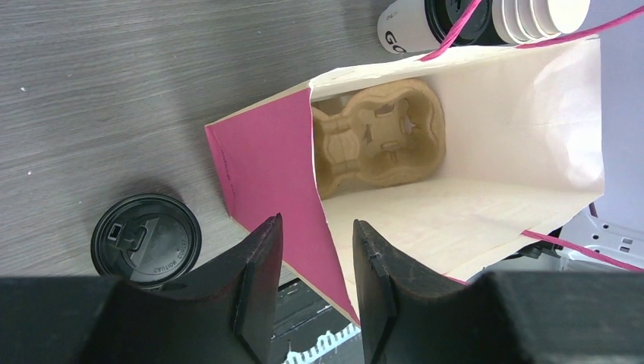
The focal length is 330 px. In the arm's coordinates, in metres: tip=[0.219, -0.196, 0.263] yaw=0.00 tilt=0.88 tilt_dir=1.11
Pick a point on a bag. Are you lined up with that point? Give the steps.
Bag: pixel (517, 178)
Spot straight below the gripper: (313, 222)
Gap right in the image ~ 0.211 m
Gap up in the image ~ 0.010 m
Image right, in the arm's axes = (cos(yaw), sin(yaw)) = (cos(0.00), sin(0.00)) = (1.000, 0.000)
Image up, in the arm's axes = (-sin(yaw), cos(yaw)) = (0.000, 1.000)
Move = gap right * image right + gap up * image up = 0.211 * (1.000, 0.000) + 0.010 * (0.000, 1.000) = (0.211, 0.010) m
Target = tip + move = (0.219, -0.196) + (0.211, 0.010) = (0.430, -0.186) m
Distance to move = sqrt(0.211**2 + 0.010**2) = 0.211 m
Lined up (within 0.02 m)? 0.211 >= 0.02, so no
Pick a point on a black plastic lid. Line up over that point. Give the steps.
Black plastic lid: pixel (443, 18)
Spot straight below the gripper: (313, 222)
Gap right in the image ~ 0.215 m
Gap up in the image ~ 0.170 m
Image right, in the arm's axes = (cos(yaw), sin(yaw)) = (cos(0.00), sin(0.00)) = (1.000, 0.000)
Image up, in the arm's axes = (-sin(yaw), cos(yaw)) = (0.000, 1.000)
Move = gap right * image right + gap up * image up = 0.215 * (1.000, 0.000) + 0.170 * (0.000, 1.000) = (0.215, 0.170) m
Target = tip + move = (0.219, -0.196) + (0.215, 0.170) = (0.434, -0.026) m
Distance to move = sqrt(0.215**2 + 0.170**2) = 0.274 m
Lined up to begin with (within 0.02 m)? 0.274 >= 0.02, so no
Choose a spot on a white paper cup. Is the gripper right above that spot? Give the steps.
White paper cup: pixel (405, 36)
Spot straight below the gripper: (313, 222)
Gap right in the image ~ 0.221 m
Gap up in the image ~ 0.171 m
Image right, in the arm's axes = (cos(yaw), sin(yaw)) = (cos(0.00), sin(0.00)) = (1.000, 0.000)
Image up, in the arm's axes = (-sin(yaw), cos(yaw)) = (0.000, 1.000)
Move = gap right * image right + gap up * image up = 0.221 * (1.000, 0.000) + 0.171 * (0.000, 1.000) = (0.221, 0.171) m
Target = tip + move = (0.219, -0.196) + (0.221, 0.171) = (0.440, -0.025) m
Distance to move = sqrt(0.221**2 + 0.171**2) = 0.279 m
Lined up (within 0.02 m)? 0.279 >= 0.02, so no
